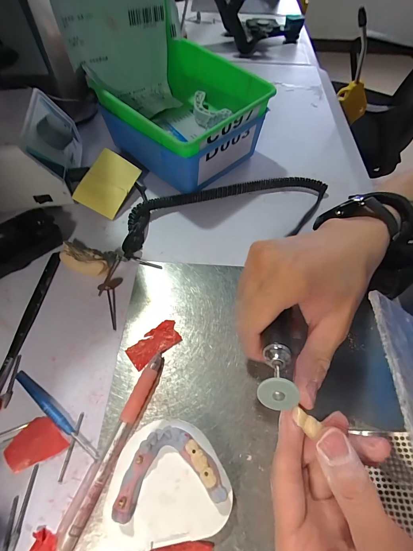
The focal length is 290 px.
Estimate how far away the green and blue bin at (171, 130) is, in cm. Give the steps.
Edges: (88, 81), (243, 162)
Actual size parallel to the image plane ≈ 22.5 cm
Apparent size = √((243 − 88)² + (162 − 81)²) = 175 px
Depth = focal length × actual size / apparent size = 290 × 22.5 / 175 = 37.3 cm
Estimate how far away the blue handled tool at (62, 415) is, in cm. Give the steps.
Edges: (17, 373), (98, 457)
Actual size parallel to the image plane ≈ 9.0 cm
Apparent size = √((98 − 17)² + (457 − 373)²) = 117 px
Depth = focal length × actual size / apparent size = 290 × 9.0 / 117 = 22.3 cm
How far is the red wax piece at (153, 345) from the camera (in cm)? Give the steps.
Edges: (127, 356), (174, 322)
Actual size parallel to the image plane ≈ 5.2 cm
Apparent size = √((174 − 127)² + (356 − 322)²) = 58 px
Depth = focal length × actual size / apparent size = 290 × 5.2 / 58 = 26.0 cm
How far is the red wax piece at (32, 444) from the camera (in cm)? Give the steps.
Edges: (5, 461), (59, 429)
Actual size parallel to the image plane ≈ 4.6 cm
Apparent size = √((59 − 5)² + (461 − 429)²) = 63 px
Depth = focal length × actual size / apparent size = 290 × 4.6 / 63 = 21.2 cm
